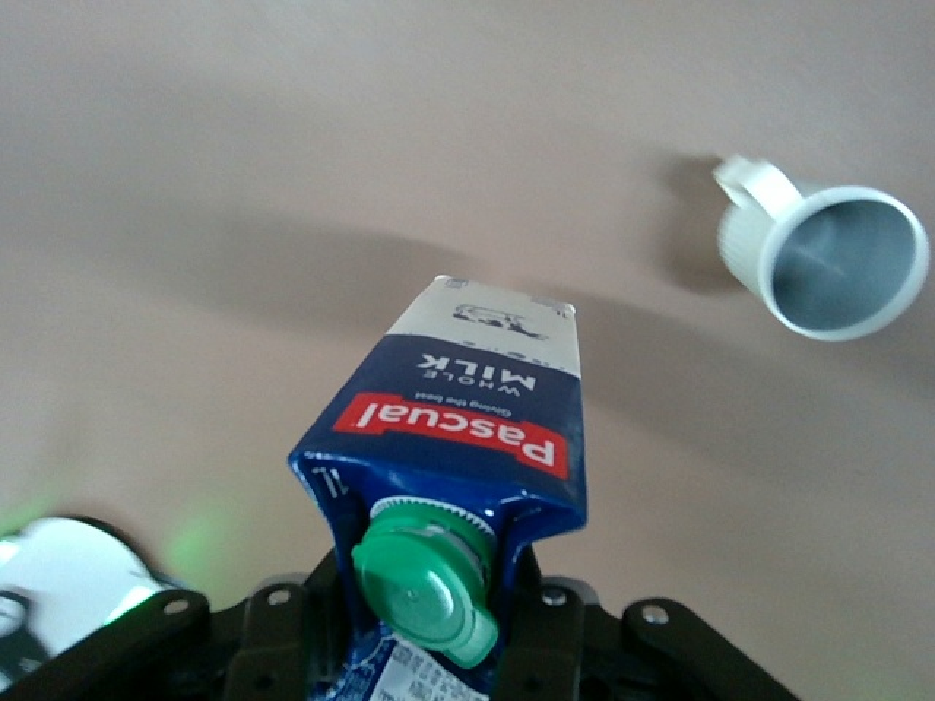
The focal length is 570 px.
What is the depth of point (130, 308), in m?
0.482
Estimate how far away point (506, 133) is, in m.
0.392
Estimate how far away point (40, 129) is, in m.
0.430
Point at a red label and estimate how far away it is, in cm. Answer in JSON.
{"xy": [446, 433], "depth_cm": 12.3}
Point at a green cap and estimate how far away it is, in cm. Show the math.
Position in the image: (425, 586)
Edges: (362, 539), (487, 601)
Size in pixels = √((487 − 362)² + (601 − 539)²) = 140 px
Physical size ≈ 2.8 cm
Distance from the camera = focal length × physical size ÷ size in pixels = 570 × 2.8 ÷ 140 = 11.4 cm
